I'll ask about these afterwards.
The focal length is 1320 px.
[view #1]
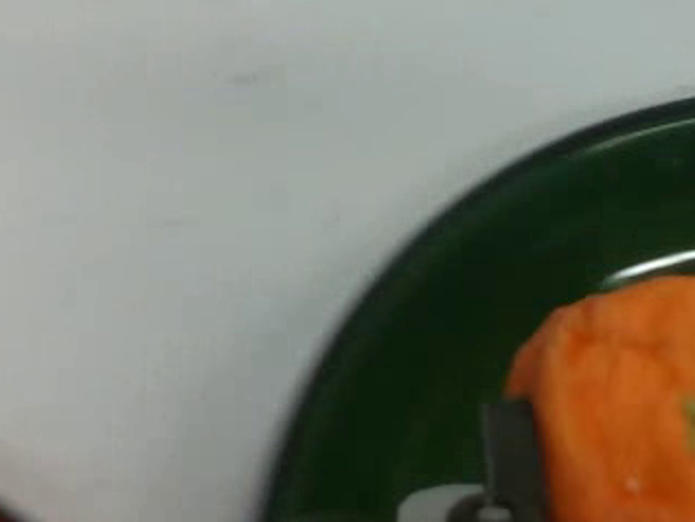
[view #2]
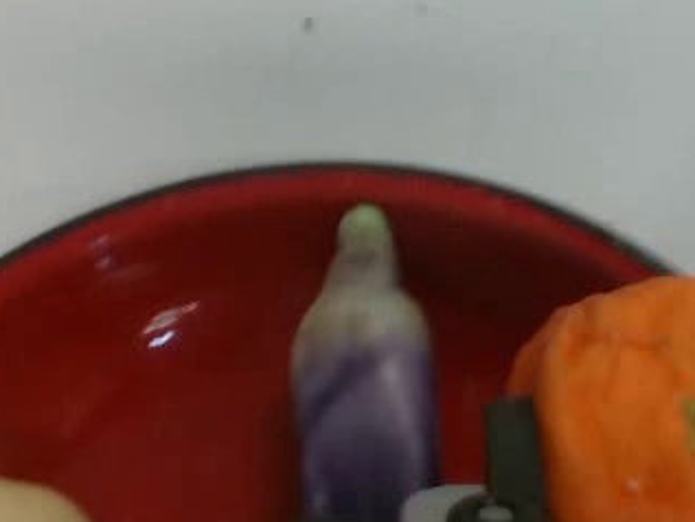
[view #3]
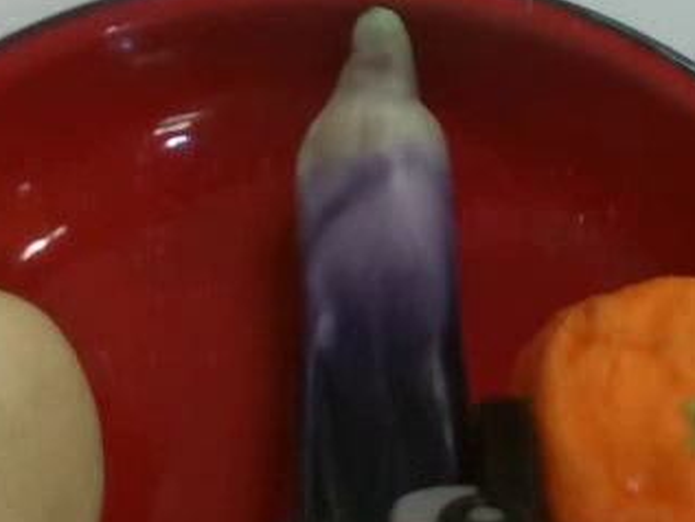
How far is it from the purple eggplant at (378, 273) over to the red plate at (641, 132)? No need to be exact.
Just about 6 centimeters.
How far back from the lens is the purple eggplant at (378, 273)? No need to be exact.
I'd estimate 23 centimeters.
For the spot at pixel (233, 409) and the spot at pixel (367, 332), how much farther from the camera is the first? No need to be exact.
The spot at pixel (233, 409) is farther by 4 centimeters.
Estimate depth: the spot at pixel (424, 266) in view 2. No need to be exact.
Maybe 28 centimeters.
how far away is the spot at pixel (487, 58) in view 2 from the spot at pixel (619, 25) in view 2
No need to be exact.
I'd say 3 centimeters.
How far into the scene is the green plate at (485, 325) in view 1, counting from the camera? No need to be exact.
It's 28 centimeters away.
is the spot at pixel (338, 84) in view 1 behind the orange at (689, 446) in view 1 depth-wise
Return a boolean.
True
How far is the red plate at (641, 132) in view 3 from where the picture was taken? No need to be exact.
It's roughly 24 centimeters from the lens.
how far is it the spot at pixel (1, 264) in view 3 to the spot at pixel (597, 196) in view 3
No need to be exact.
Approximately 12 centimeters.
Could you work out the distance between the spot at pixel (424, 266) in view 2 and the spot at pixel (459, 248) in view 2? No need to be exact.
It comes to 1 centimeter.
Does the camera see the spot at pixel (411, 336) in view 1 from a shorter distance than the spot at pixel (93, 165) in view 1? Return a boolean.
True
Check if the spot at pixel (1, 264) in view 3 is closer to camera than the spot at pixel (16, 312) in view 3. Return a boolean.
False
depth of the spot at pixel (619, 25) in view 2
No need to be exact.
It's roughly 32 centimeters from the lens.
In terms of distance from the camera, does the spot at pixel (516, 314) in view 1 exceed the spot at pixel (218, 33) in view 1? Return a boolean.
False
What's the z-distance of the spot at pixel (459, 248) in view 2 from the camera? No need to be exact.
It's 28 centimeters away.
